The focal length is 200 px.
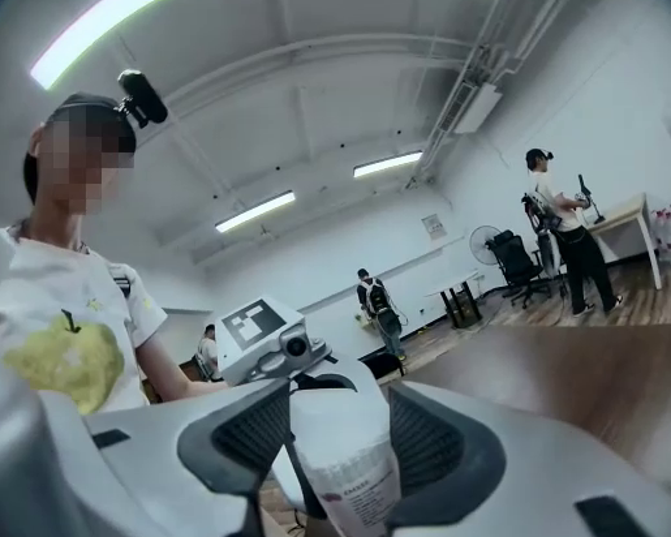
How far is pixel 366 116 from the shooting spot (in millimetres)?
2430

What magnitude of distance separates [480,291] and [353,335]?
2.866 metres

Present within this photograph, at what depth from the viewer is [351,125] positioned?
2.513 metres

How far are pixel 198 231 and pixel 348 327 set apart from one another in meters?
3.261

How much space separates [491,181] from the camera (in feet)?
8.988

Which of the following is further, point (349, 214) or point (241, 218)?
point (349, 214)

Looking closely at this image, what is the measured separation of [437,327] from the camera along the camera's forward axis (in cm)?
337.6

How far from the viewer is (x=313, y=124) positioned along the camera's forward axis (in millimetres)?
2315

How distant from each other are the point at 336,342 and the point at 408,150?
3786mm

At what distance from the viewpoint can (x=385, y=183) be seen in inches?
151.22

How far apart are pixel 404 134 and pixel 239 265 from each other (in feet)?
12.994

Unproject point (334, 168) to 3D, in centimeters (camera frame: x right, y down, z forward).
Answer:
(-3.0, -169.7, 318.5)

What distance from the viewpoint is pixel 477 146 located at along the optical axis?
2.697 m

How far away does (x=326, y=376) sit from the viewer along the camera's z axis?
168 mm

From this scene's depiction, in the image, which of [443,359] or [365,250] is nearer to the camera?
[443,359]

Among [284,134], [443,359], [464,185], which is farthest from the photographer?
[464,185]

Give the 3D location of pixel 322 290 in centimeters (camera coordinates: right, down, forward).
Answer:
(-25.2, 41.3, 376.4)

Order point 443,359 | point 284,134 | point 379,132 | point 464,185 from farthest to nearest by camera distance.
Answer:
point 464,185
point 379,132
point 284,134
point 443,359

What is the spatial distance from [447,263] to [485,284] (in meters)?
0.983

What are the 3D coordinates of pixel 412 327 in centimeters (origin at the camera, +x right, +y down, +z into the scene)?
(151.2, 115.8, 360.8)

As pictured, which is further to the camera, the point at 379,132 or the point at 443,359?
the point at 379,132

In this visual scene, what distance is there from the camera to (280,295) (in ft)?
12.375

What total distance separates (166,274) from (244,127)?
8.596 ft
